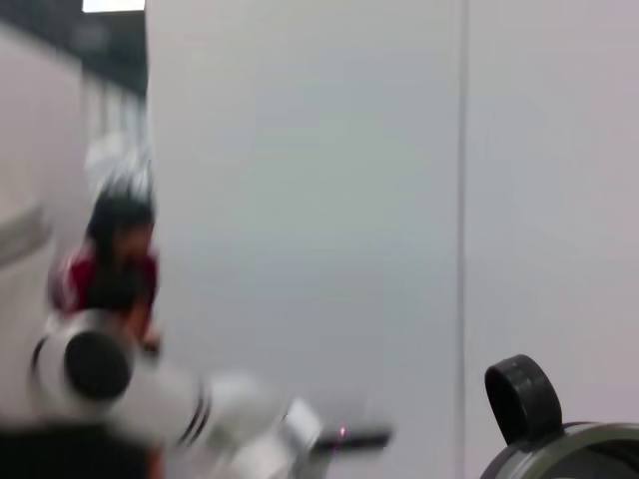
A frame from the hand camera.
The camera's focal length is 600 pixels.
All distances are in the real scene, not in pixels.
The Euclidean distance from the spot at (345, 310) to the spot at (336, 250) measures 70 mm.
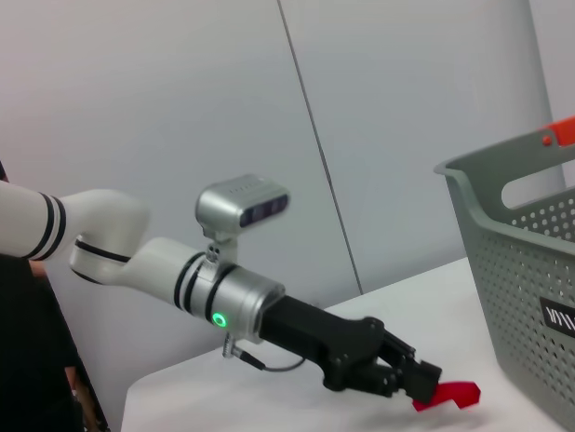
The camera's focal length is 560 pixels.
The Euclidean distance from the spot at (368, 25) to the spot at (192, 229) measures 372 mm.
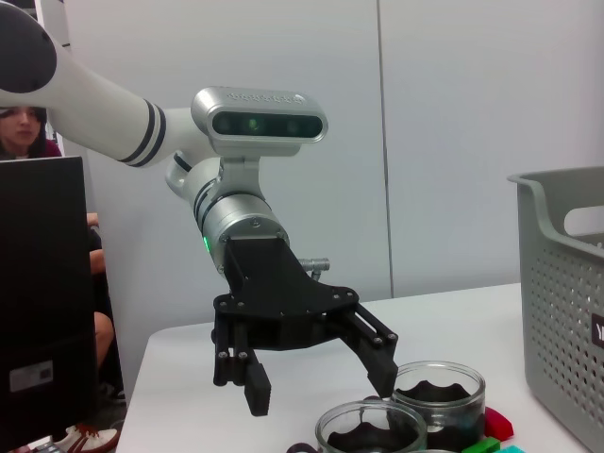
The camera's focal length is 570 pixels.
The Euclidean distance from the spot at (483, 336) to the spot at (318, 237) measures 275 mm.
